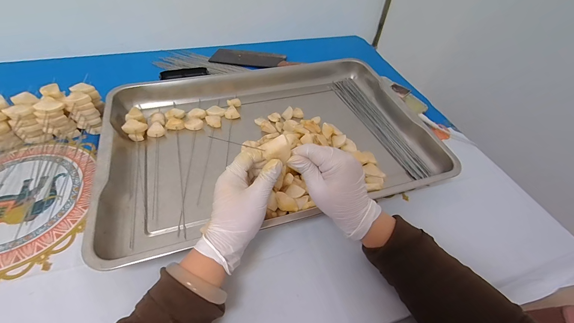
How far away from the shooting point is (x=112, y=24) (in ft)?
2.320

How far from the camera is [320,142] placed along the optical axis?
500 mm

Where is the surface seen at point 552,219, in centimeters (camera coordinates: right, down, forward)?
(44.9, 9.9, 44.8)

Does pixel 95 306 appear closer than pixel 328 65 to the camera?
Yes

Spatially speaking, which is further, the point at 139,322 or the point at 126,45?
the point at 126,45

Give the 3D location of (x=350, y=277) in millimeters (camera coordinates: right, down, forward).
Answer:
(88, 161, 367)

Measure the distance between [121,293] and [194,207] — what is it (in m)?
0.143

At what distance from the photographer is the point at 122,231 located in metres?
0.383

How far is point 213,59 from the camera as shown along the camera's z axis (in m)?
0.747

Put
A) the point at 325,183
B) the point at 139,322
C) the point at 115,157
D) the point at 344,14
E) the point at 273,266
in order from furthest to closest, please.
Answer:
the point at 344,14, the point at 115,157, the point at 273,266, the point at 325,183, the point at 139,322

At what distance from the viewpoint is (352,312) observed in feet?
1.131

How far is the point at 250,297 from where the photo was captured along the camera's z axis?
1.138 feet

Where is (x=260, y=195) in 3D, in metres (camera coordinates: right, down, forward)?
(-0.032, 0.041, 0.313)

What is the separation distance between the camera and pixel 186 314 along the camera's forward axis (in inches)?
10.12

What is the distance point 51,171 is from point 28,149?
7.9cm

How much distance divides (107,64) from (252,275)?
714mm

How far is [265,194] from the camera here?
1.039 feet

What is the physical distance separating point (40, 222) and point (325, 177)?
429mm

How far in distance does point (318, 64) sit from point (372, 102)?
0.166 m

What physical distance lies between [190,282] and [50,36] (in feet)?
2.449

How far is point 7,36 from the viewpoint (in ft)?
2.016

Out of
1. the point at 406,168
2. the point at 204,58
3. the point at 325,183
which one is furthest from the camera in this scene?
the point at 204,58

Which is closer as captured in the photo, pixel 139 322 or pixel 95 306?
pixel 139 322
